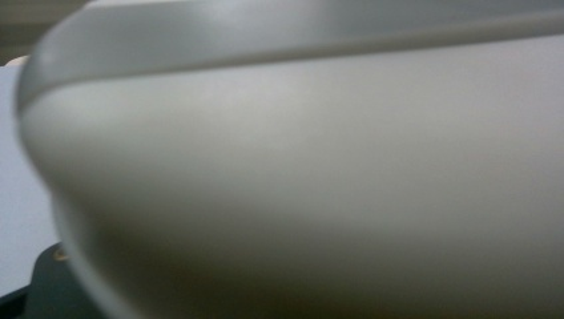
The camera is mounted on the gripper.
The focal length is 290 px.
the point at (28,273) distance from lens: 132 millimeters
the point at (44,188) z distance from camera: 171 millimeters
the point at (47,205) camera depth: 162 millimeters
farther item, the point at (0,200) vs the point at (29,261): The point at (0,200)
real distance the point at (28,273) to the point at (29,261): 6 millimeters
